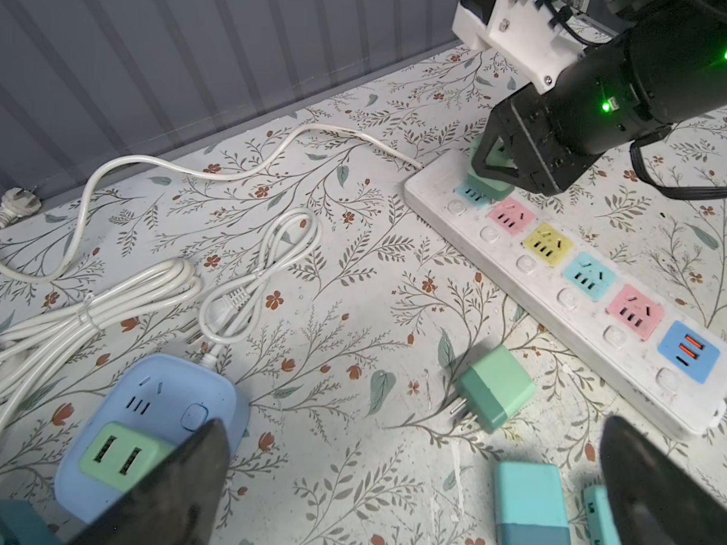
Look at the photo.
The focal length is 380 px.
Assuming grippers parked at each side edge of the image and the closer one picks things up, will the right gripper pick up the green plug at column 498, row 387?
yes

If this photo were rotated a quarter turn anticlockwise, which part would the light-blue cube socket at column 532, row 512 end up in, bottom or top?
top

